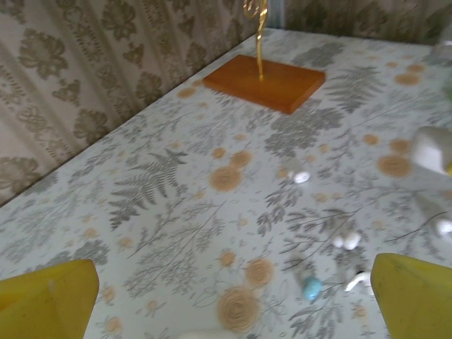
Q: Does the right half of the photo contain more or less of the lone bud than the left half?
[A] less
[B] more
A: [B] more
Q: If an object sitting exactly at the photo's centre swapped places with the lone bud, which way would that object move, left or right?
[A] right
[B] left
A: [A] right
